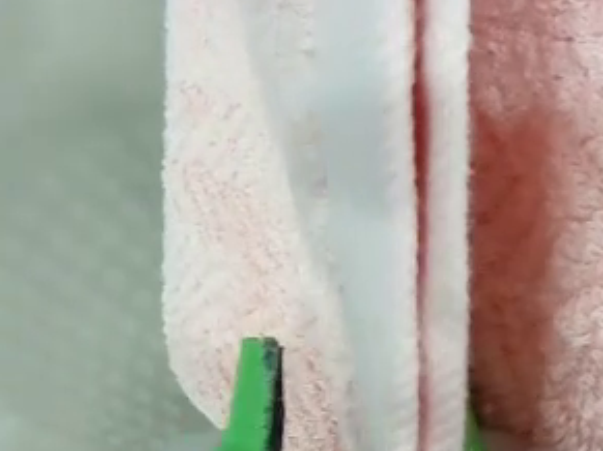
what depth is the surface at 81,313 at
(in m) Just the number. 0.498
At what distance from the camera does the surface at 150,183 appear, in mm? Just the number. 485
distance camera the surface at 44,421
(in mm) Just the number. 512
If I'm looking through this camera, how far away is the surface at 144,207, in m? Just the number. 0.489
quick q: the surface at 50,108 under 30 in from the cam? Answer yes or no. yes
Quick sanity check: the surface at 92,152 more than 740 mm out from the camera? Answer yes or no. no
